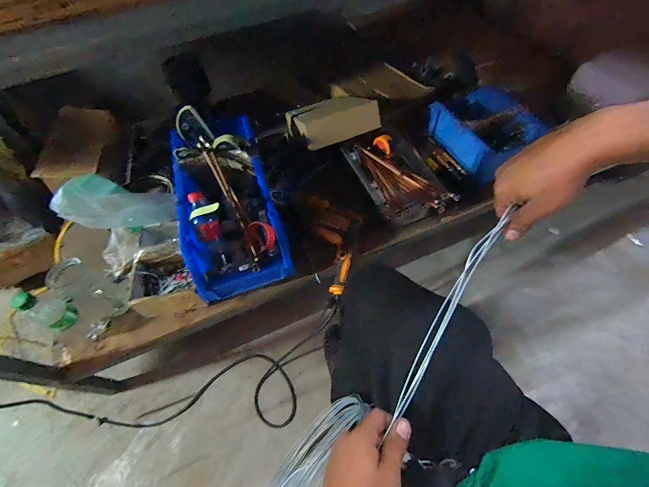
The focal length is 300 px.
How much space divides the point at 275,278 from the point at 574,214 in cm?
109.9

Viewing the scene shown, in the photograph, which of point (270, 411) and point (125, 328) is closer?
point (125, 328)

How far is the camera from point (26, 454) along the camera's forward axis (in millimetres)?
763

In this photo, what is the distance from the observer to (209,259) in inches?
25.79

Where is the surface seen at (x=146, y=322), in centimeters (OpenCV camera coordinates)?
(-40.8, 18.0, 69.4)

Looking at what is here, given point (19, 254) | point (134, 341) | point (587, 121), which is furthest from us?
point (19, 254)

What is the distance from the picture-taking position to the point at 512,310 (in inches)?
35.48

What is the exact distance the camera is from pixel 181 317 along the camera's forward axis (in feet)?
2.344

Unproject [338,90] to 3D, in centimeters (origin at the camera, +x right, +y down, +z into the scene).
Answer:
(5.0, -52.5, 104.4)

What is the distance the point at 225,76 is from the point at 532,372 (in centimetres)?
130.1

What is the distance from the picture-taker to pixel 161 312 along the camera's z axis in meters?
0.695

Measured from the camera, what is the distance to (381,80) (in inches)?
41.75

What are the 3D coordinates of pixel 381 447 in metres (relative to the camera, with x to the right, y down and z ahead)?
(0.060, 0.215, 0.320)

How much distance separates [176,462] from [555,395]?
3.190ft

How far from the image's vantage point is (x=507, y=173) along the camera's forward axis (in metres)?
0.342

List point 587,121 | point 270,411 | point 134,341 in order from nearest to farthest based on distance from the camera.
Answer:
1. point 587,121
2. point 134,341
3. point 270,411

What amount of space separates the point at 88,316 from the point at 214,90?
0.792 m

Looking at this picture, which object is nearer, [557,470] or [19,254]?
[557,470]

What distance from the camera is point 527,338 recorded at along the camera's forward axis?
34.00 inches

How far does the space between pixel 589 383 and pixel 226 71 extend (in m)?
1.422

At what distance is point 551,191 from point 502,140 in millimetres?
693

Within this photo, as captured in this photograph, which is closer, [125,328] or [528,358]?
[125,328]

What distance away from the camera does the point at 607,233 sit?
1.053 meters
